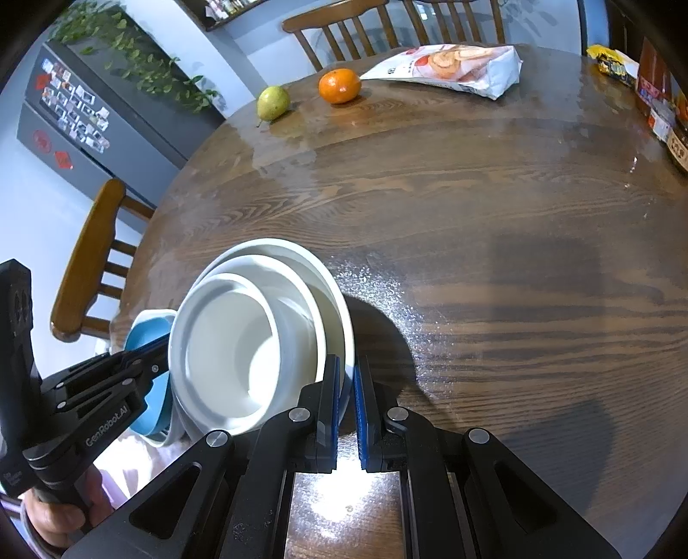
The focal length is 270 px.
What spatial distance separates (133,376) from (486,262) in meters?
0.23

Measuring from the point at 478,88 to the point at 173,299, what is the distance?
0.44 m

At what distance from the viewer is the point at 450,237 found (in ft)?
0.58

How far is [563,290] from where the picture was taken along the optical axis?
13.1 centimetres

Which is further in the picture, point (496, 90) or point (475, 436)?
point (496, 90)

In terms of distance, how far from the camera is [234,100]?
1004 mm

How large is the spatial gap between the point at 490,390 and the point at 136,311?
0.45 m

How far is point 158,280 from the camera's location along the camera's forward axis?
0.32 metres

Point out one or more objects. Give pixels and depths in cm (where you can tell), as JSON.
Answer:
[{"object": "large white bowl", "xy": [331, 293], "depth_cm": 12.7}, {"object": "smallest white bowl", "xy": [232, 344], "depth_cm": 15.7}, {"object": "blue square dish", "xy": [148, 336]}]

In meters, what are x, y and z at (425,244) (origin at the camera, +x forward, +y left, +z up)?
(0.184, -0.061, 0.036)

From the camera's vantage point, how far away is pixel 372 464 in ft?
0.21

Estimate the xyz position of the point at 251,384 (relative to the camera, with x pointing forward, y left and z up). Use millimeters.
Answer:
(156, 57, -57)

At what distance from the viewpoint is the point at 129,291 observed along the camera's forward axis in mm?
366

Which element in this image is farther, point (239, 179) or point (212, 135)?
point (212, 135)

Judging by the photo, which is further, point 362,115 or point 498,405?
point 362,115

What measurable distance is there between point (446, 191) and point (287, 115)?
0.32 m

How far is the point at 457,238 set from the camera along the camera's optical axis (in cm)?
17.5

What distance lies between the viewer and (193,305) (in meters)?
0.14
